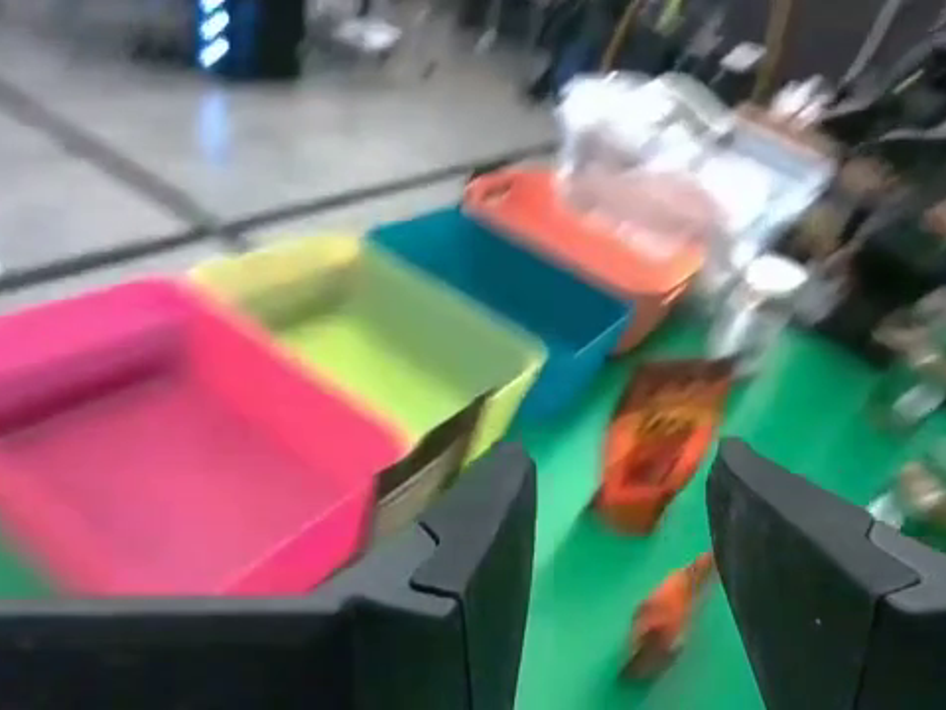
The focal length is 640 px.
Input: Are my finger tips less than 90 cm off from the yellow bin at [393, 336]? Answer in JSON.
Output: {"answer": true}
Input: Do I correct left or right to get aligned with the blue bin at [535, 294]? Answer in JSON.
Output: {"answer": "left"}
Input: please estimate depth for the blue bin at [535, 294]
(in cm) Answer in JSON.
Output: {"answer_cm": 54.2}
